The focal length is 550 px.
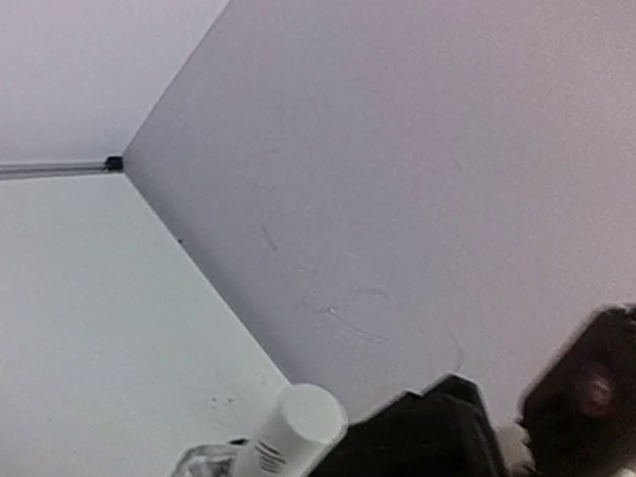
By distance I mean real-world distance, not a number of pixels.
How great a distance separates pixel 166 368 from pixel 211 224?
287 millimetres

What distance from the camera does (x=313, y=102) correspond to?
0.772m

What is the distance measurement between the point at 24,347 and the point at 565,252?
641 millimetres

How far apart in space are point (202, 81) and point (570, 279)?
0.618 meters

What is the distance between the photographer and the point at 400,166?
72.9cm

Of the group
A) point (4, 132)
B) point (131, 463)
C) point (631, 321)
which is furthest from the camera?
point (4, 132)

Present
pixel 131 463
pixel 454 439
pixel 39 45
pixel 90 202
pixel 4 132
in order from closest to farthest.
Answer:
pixel 454 439 → pixel 131 463 → pixel 39 45 → pixel 4 132 → pixel 90 202

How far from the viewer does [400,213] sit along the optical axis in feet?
2.410

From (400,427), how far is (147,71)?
76.9 cm

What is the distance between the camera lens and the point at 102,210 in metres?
0.769

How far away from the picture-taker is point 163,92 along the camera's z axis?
2.863 feet

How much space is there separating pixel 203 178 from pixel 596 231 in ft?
1.913

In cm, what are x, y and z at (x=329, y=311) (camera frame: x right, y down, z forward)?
(1.7, 10.5, 78.6)

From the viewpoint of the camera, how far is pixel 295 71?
77.9 cm

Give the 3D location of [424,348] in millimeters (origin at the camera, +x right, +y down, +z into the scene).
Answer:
(147, 148, 733)

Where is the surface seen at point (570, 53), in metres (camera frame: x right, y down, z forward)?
(0.322, -0.230, 0.619)

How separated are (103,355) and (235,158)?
377 mm

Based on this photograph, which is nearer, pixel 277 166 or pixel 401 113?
pixel 401 113

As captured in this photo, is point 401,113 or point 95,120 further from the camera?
point 95,120

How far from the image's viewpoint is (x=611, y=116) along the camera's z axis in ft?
1.991

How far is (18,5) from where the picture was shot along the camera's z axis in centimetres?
52.5

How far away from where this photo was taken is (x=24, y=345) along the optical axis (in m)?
0.507

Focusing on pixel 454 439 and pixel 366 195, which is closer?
pixel 454 439
